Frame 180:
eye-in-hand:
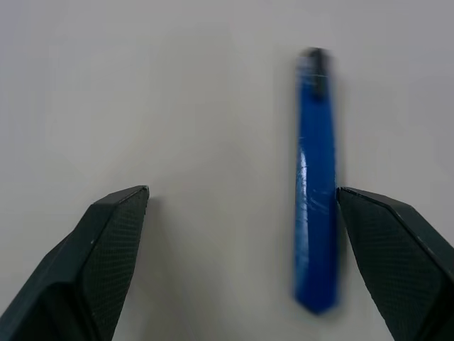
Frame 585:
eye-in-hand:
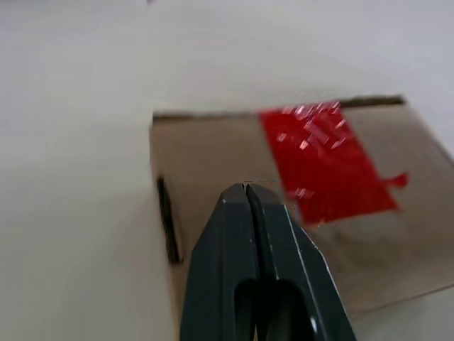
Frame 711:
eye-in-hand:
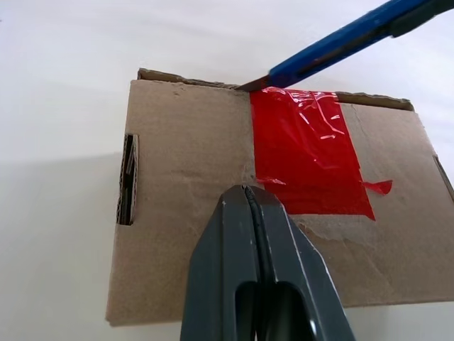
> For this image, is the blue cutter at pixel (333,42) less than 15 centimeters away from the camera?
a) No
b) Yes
b
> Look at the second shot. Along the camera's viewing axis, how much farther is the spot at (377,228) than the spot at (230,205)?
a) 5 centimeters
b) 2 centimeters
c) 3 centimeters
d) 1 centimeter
c
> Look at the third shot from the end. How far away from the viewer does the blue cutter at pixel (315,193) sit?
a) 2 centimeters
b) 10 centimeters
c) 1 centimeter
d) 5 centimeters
b
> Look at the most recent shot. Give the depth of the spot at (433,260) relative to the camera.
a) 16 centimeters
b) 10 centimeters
b
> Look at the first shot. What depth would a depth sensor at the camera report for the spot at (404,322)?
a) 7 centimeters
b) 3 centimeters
a
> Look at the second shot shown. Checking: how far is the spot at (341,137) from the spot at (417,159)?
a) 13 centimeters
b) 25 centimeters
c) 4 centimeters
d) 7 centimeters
c
